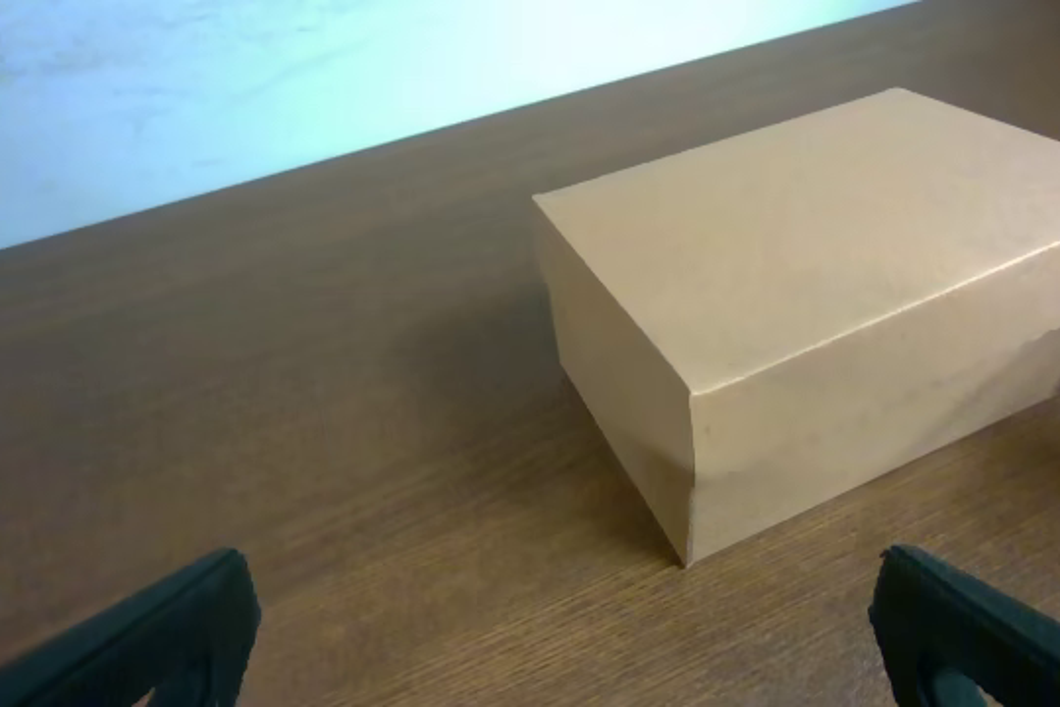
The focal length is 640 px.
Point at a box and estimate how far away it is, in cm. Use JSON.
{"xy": [835, 281], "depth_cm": 20.9}
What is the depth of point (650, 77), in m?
0.637
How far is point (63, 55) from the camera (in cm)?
45.8
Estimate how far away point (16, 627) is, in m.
0.260
